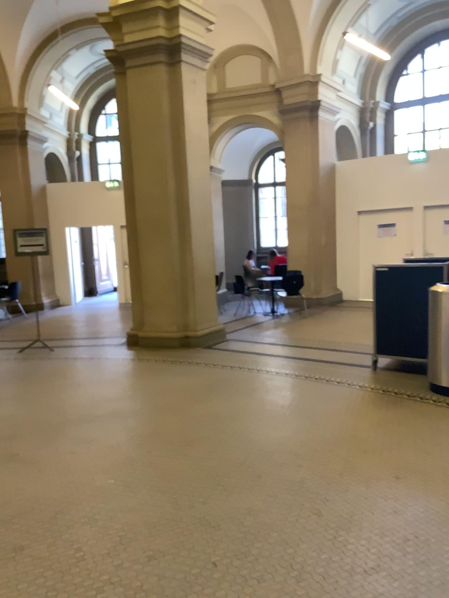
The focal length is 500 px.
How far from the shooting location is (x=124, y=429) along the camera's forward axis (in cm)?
411

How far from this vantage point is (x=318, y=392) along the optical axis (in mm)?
4855

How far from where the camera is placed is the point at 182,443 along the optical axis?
150 inches

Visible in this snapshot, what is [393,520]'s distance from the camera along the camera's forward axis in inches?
106

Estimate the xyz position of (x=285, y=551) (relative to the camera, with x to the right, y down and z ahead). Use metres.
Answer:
(0.30, 1.28, 2.48)

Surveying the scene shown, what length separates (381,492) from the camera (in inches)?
117

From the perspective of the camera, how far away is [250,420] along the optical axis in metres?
4.22

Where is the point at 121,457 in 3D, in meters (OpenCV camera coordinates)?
(-0.73, 1.19, 3.60)

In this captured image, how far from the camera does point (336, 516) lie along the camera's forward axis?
2764 mm

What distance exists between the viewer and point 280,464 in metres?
3.38

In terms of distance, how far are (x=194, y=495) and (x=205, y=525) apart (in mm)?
329

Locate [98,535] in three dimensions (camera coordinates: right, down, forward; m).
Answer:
(-0.67, 1.30, 2.68)

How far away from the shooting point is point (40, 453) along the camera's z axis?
3740mm

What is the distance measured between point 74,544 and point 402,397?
3.14 metres

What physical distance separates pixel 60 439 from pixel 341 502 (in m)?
2.24
